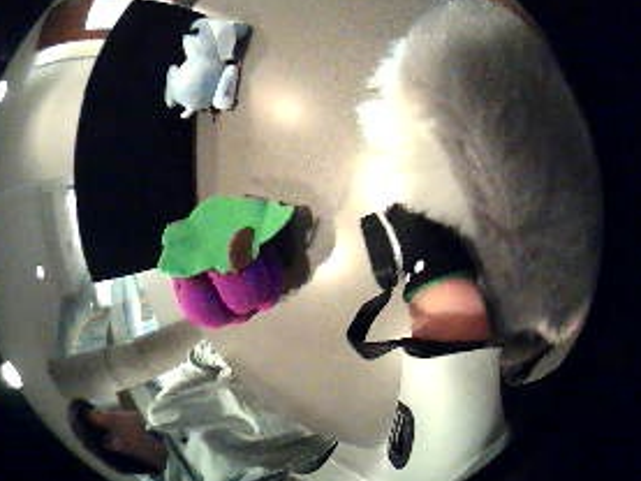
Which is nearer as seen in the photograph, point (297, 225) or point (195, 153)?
point (297, 225)

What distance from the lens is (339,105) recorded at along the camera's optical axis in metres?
0.080

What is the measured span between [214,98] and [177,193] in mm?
123

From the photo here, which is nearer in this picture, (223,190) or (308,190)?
(308,190)

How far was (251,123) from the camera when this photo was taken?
0.113 m

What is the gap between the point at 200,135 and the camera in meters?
0.153

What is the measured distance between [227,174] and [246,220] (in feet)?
0.250

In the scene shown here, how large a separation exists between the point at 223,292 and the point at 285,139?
0.100 meters

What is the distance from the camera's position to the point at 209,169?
0.511 feet

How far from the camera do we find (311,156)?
9.8 centimetres

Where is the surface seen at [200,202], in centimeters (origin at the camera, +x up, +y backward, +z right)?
(4.3, -18.0, -14.2)

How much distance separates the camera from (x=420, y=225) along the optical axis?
8.0cm

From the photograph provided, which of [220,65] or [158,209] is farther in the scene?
[158,209]

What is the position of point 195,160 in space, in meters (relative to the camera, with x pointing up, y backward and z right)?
(0.094, -0.169, -0.149)

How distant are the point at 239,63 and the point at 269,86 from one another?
59mm

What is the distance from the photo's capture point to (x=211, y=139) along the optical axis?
0.144 meters

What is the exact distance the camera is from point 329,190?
9.9 centimetres

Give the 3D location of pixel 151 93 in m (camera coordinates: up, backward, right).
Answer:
(0.160, -0.099, -0.185)

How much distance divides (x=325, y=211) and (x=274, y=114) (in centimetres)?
7.7

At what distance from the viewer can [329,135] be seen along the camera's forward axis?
8.8 cm

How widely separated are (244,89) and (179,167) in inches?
5.07
